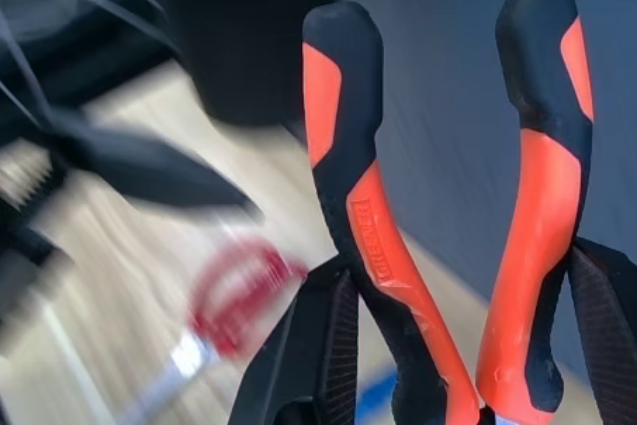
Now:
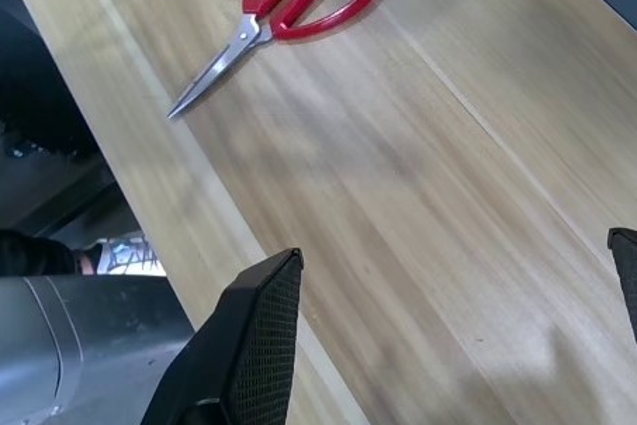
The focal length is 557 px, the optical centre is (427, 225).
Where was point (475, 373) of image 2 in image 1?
out of view
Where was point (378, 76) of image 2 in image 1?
hidden
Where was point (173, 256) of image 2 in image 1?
out of view
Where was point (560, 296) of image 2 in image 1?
out of view
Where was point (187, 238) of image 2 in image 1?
out of view
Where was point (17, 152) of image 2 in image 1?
out of view
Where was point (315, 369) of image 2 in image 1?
out of view
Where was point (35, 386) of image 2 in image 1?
out of view
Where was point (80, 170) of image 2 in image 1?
out of view
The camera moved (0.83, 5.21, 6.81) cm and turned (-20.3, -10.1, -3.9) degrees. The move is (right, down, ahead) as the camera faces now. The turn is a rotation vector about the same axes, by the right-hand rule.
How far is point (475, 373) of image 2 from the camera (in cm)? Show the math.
In image 1: out of view, so can't triangulate
Depth ≈ 27.0 cm
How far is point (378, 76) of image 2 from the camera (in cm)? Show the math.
In image 1: hidden, so can't triangulate
Depth ≈ 32.4 cm
